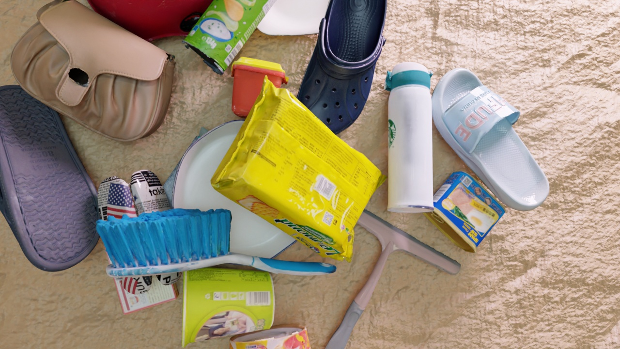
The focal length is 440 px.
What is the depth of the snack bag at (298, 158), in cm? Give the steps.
Edge pixels: (238, 132), (364, 210)
True size ~ 20.0 cm
Apparent size = sqrt((364 - 238)**2 + (210 - 132)**2) = 148 px
Depth = focal length * true size / apparent size = 440 * 20.0 / 148 = 59.5 cm
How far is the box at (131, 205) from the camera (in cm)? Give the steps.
Edge pixels: (109, 177), (145, 291)
True size ~ 16.4 cm
Apparent size = sqrt((145 - 109)**2 + (291 - 177)**2) = 120 px
Depth = focal length * true size / apparent size = 440 * 16.4 / 120 = 60.1 cm
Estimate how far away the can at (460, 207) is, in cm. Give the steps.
Edge pixels: (438, 188), (489, 231)
True size ~ 10.4 cm
Apparent size = sqrt((489 - 438)**2 + (231 - 188)**2) = 67 px
Depth = focal length * true size / apparent size = 440 * 10.4 / 67 = 68.3 cm
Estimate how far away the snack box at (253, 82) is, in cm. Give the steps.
Edge pixels: (245, 57), (245, 117)
True size ~ 8.8 cm
Apparent size = 117 - 57 = 60 px
Depth = focal length * true size / apparent size = 440 * 8.8 / 60 = 64.5 cm
